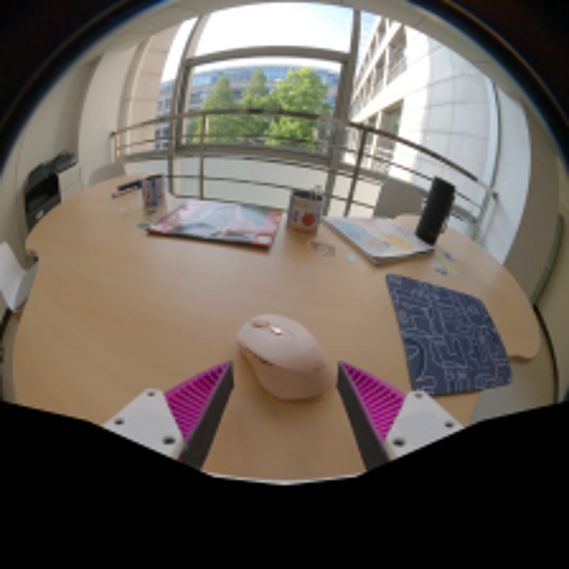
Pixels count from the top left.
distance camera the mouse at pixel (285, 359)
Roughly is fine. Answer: approximately 8 in
